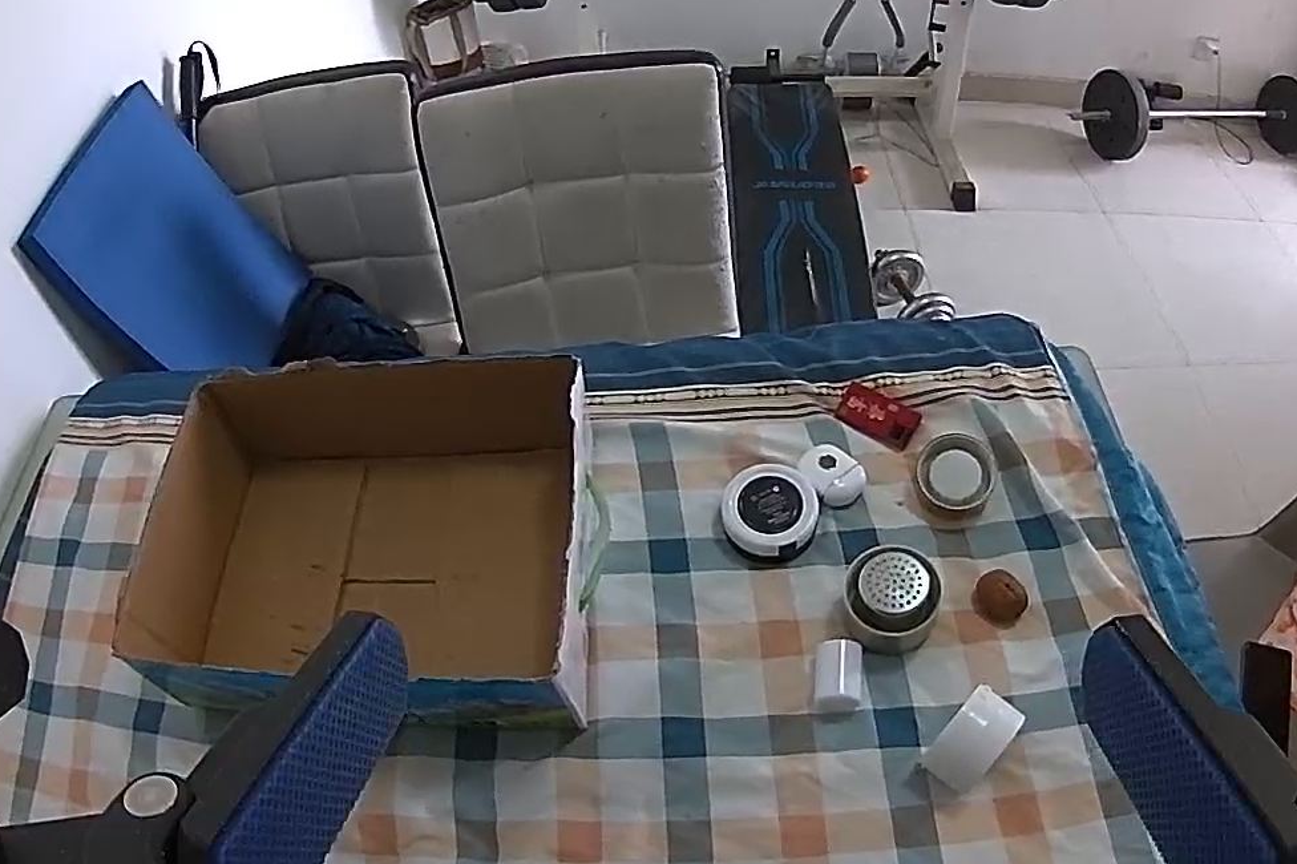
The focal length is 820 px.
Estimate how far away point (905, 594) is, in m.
0.538
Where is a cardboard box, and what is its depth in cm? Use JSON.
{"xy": [364, 533], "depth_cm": 61.7}
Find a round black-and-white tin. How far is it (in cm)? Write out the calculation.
Pixel: (772, 513)
Edge pixels: (718, 513), (823, 513)
Size in pixels = 823 − 718 = 105 px
Real size ≈ 8.0 cm
Distance = focal length × real size / size in pixels = 820 × 8.0 / 105 = 62.5 cm
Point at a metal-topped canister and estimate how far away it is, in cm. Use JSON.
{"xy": [892, 600], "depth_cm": 53.6}
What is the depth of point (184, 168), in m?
0.908
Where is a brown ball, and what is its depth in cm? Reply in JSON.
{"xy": [1002, 596], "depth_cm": 56.6}
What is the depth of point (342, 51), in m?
1.548
